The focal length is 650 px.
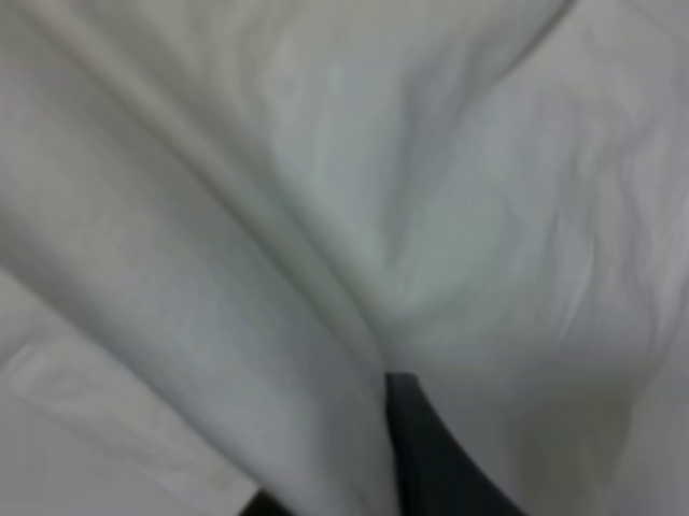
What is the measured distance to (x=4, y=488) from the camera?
0.236m

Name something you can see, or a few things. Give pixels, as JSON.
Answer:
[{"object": "white short sleeve", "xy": [323, 215]}]

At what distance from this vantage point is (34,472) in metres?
0.237
